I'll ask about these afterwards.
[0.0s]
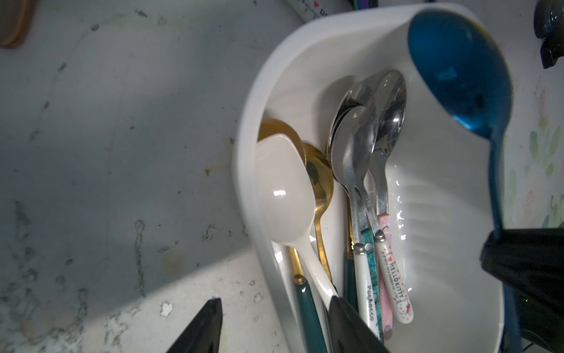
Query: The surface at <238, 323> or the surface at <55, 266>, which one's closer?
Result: The surface at <55, 266>.
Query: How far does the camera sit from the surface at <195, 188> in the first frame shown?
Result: 11.3cm.
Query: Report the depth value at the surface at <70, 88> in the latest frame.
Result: 8.8cm.
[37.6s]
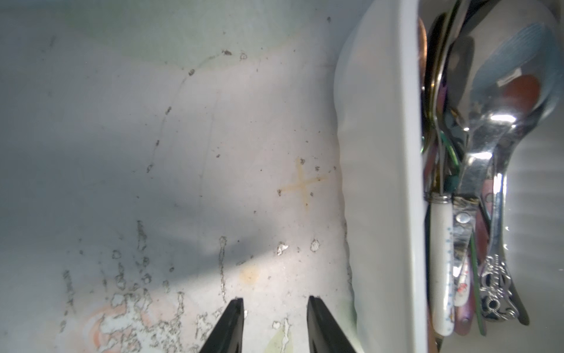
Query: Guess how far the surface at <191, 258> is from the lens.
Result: 11.3cm.
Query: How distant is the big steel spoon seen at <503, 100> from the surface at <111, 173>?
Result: 20.3cm.
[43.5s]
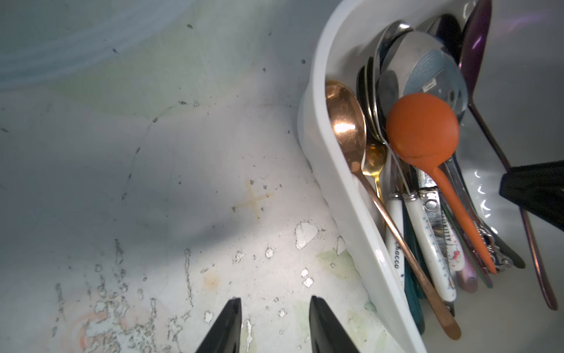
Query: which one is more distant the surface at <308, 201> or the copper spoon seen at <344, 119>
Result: The surface at <308, 201>.
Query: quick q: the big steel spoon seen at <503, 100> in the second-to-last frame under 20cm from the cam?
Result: Yes.
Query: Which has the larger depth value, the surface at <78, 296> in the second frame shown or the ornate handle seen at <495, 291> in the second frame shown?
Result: The ornate handle seen at <495, 291> in the second frame shown.
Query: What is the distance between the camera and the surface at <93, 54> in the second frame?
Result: 9.4cm.
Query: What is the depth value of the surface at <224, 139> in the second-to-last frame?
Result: 11.1cm.
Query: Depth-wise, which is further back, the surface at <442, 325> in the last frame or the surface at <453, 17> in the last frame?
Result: The surface at <442, 325> in the last frame.
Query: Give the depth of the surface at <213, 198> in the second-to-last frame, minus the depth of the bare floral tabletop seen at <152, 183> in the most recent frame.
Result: -2.1cm.
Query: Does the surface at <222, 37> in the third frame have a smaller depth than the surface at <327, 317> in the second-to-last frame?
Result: No.
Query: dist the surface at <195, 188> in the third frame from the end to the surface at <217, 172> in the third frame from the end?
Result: 1.5cm.
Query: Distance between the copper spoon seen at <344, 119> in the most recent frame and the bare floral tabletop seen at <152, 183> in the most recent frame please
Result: 13.3cm.
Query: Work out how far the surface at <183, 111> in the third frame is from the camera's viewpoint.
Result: 13.6cm.
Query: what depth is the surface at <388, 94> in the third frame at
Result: 12.0cm.
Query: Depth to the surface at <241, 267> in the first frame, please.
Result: 12.7cm.
